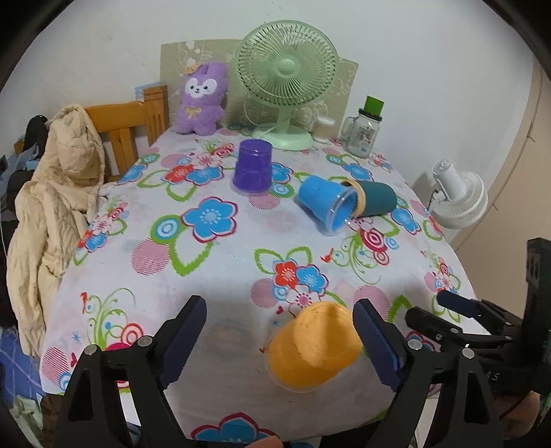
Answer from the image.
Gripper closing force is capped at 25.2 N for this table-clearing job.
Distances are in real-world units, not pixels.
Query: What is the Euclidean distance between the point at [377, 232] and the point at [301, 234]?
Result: 143 mm
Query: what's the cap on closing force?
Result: 25.2 N
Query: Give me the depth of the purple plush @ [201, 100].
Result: 439 mm
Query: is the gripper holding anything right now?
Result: No, its black fingers are open on either side of the orange cup.
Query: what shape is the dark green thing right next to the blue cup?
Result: roughly cylindrical
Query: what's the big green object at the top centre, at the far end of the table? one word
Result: fan
